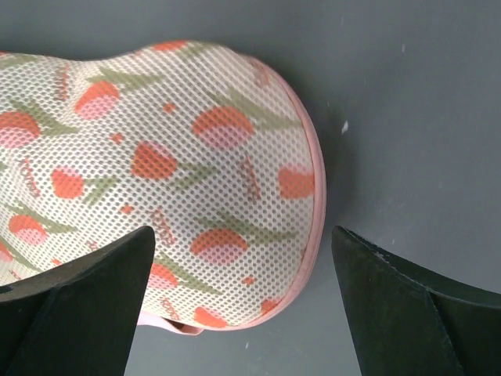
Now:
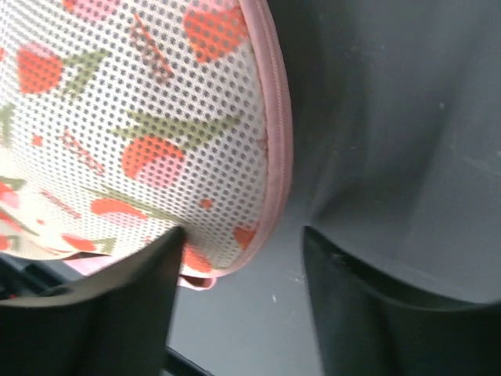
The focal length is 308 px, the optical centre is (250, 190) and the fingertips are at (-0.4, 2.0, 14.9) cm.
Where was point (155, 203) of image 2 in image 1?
[199, 275]
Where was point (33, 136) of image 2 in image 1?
[125, 205]
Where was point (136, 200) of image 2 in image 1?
[182, 270]
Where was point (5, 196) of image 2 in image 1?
[28, 231]
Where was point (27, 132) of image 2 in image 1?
[120, 201]
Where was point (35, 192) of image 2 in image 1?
[78, 240]
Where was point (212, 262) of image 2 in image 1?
[230, 321]
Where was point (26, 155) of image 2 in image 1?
[105, 215]
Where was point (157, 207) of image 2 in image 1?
[199, 278]
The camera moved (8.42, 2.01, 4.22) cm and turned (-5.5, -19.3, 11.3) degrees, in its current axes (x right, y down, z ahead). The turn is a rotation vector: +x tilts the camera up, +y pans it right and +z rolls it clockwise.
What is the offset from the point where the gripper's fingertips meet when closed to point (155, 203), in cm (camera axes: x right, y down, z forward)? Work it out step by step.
Match in image 1: (199, 275)
Lens distortion: small
Without the rotation = (199, 275) rotated by (5.5, 19.3, -11.3) degrees = (318, 242)
Parallax in x = 318 - 155 = 163 px
Pixels from centre = 318 - 250 = 68 px
Depth = (focal length * move right - pixels from centre * move ahead) / parallax = (308 * 8.42 - 68 * 4.22) / 163 = (2593.36 - 286.96) / 163 = 2306.4 / 163 = 14.1 cm
Right of the camera = (x - centre x) * depth / focal length = (155 - 250) * 14.1 / 308 = -4.3 cm
Down from the camera = (y - centre y) * depth / focal length = (203 - 190) * 14.1 / 308 = 0.6 cm
From the fingertips = (right, down, depth) - fingertips = (-4.3, 0.6, 14.1) - (-0.4, 2.0, 14.9) = (-3.9, -1.4, -0.8) cm
Between the fingers? maybe
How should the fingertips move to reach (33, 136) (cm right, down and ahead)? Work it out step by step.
Match in image 1: (125, 205)
Lens distortion: small
Without the rotation = (125, 205) rotated by (5.5, 19.3, -11.3) degrees = (237, 188)
Parallax in x = 237 - 33 = 204 px
Pixels from centre = 237 - 250 = -13 px
Depth = (focal length * move right - pixels from centre * move ahead) / parallax = (308 * 8.42 - (-13) * 4.22) / 204 = (2593.36 - (-54.86)) / 204 = 2648.22 / 204 = 13.0 cm
Right of the camera = (x - centre x) * depth / focal length = (33 - 250) * 13.0 / 308 = -9.2 cm
Down from the camera = (y - centre y) * depth / focal length = (136 - 190) * 13.0 / 308 = -2.3 cm
From the fingertips = (right, down, depth) - fingertips = (-9.2, -2.3, 13.0) - (-0.4, 2.0, 14.9) = (-8.8, -4.3, -1.9) cm
Between the fingers? no
